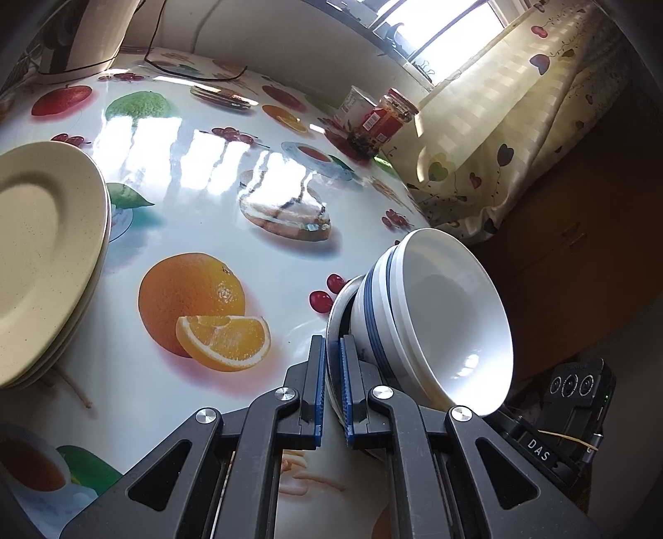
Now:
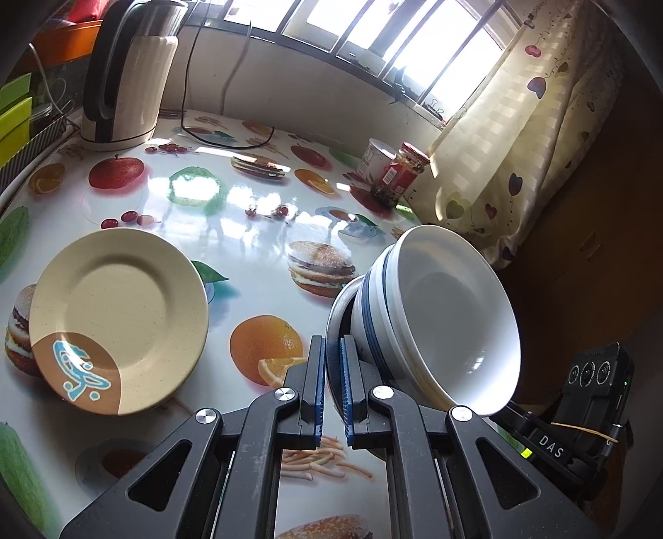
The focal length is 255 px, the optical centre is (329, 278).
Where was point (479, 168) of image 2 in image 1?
[469, 131]
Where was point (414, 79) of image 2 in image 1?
[407, 38]
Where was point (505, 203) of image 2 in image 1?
[492, 173]
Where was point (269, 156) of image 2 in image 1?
[236, 89]
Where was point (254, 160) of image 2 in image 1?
[217, 90]
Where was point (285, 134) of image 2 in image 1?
[258, 75]
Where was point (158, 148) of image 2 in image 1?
[112, 77]
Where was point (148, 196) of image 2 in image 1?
[86, 118]
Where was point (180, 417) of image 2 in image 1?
[68, 398]
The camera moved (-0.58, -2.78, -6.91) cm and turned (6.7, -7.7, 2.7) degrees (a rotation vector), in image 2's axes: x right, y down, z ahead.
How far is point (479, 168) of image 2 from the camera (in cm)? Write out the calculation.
Same point in image 1: (469, 131)
Lens distortion: too large to triangulate
Depth ≈ 51.8 cm
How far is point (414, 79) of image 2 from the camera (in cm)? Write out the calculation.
Same point in image 1: (407, 38)
Lens distortion: too large to triangulate
Depth ≈ 53.4 cm
